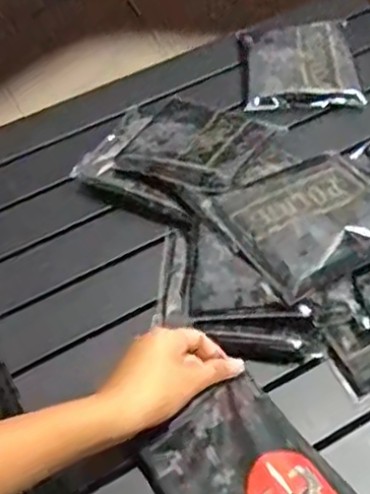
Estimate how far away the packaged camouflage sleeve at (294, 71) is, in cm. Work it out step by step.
Opposite edges: (246, 67), (356, 67)
Actual span ≈ 12.5 cm
Span in the image = 356 − 246 = 110 px
Focal length ≈ 660 px
Distance from the camera = focal length × actual span ÷ span in the image = 660 × 12.5 ÷ 110 = 75.0 cm
